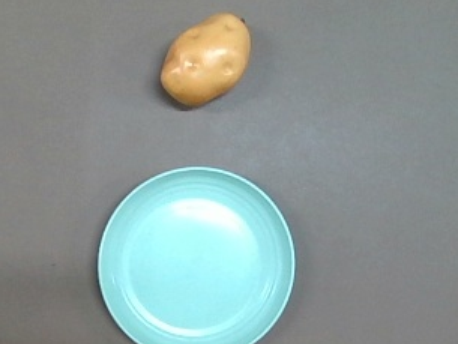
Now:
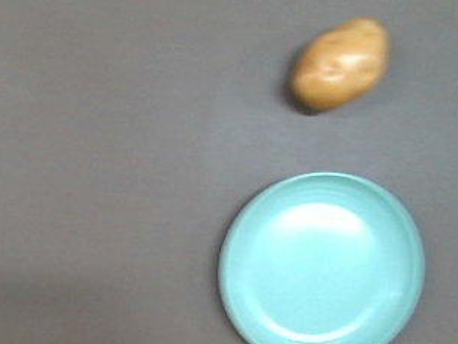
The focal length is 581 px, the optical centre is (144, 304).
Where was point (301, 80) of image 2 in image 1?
[167, 76]
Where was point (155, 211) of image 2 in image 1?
[34, 207]
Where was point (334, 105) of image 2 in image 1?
[202, 101]
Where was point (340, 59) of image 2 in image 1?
[201, 54]
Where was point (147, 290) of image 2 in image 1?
[30, 286]
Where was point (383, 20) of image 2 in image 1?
[248, 15]
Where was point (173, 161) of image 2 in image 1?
[50, 158]
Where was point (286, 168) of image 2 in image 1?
[162, 164]
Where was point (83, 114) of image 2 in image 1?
out of view
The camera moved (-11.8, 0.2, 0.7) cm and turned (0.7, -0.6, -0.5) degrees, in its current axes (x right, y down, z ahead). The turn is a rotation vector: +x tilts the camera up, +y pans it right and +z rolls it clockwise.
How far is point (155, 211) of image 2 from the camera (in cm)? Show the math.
In image 1: (34, 207)
Lens distortion: small
With the camera's turn undone = (34, 207) rotated by (-0.7, 0.6, 0.5) degrees = (41, 214)
Shift in x = 41 - 155 = -114 px
Pixels from centre = 41 - 144 = -103 px
Depth = (focal length · move right - pixels from centre · move ahead) / shift = (581 · (-11.8) - (-103) · 0.7) / (-114) = (-6855.8 - (-72.1)) / (-114) = -6783.7 / (-114) = 59.5 cm
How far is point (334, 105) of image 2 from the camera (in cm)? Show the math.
In image 1: (202, 101)
Lens distortion: small
With the camera's turn undone = (202, 101) rotated by (-0.7, 0.6, 0.5) degrees = (210, 109)
Shift in x = 210 - 334 = -124 px
Pixels from centre = 210 - 144 = 66 px
Depth = (focal length · move right - pixels from centre · move ahead) / shift = (581 · (-11.8) - 66 · 0.7) / (-124) = (-6855.8 - 46.2) / (-124) = -6902 / (-124) = 55.7 cm
